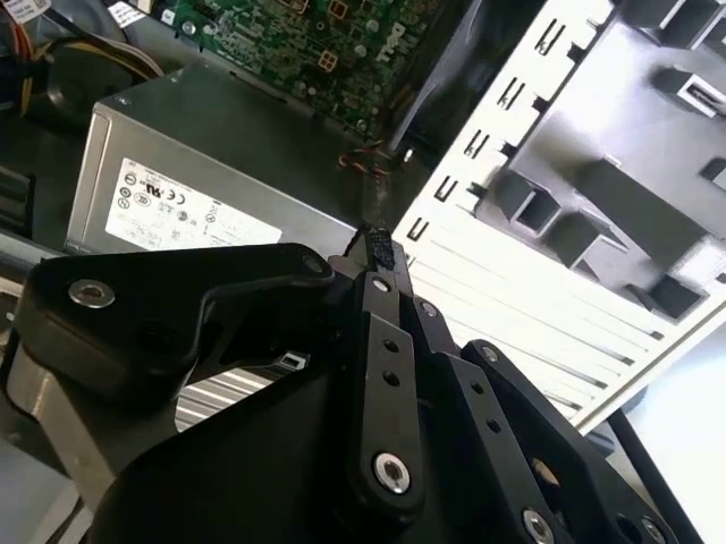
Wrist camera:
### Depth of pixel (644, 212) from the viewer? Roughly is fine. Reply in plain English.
Pixel (644, 212) is at a depth of 29 centimetres.

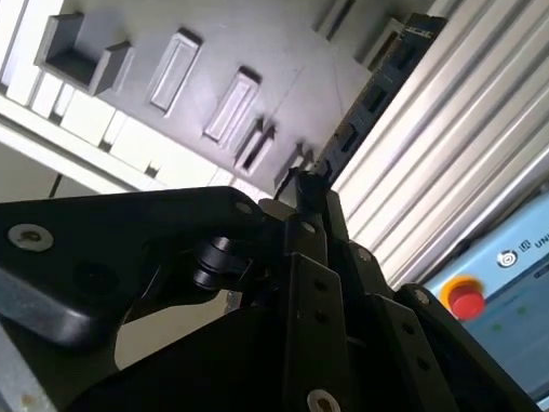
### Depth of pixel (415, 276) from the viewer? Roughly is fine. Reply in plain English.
Pixel (415, 276) is at a depth of 40 centimetres.

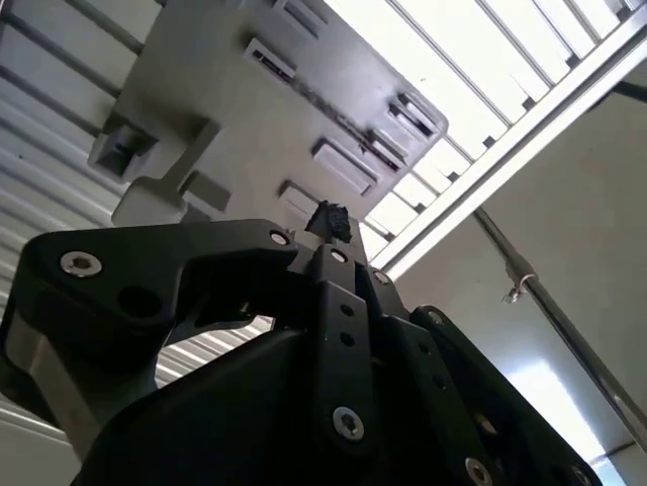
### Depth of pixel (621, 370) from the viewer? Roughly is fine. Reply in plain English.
Pixel (621, 370) is at a depth of 174 centimetres.

